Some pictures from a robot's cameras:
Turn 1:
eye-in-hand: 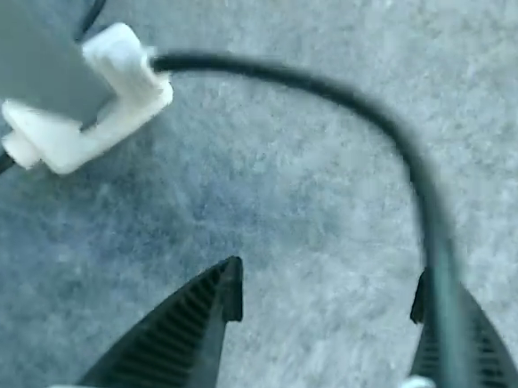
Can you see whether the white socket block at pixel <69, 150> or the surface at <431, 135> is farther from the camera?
The surface at <431, 135>.
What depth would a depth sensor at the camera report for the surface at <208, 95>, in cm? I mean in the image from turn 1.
17.7 centimetres.
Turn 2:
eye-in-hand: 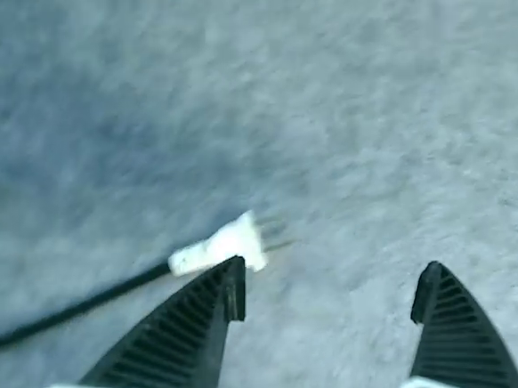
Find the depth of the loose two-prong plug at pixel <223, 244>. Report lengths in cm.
18.5 centimetres.
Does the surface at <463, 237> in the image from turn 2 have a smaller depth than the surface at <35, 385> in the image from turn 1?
No.
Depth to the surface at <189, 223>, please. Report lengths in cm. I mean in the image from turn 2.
18.4 centimetres.
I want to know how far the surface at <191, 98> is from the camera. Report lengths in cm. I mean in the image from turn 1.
17.7 centimetres.
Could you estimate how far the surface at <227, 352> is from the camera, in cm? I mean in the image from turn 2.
19.1 centimetres.
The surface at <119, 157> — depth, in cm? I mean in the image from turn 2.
17.9 centimetres.
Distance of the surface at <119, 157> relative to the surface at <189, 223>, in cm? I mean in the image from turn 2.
4.2 centimetres.
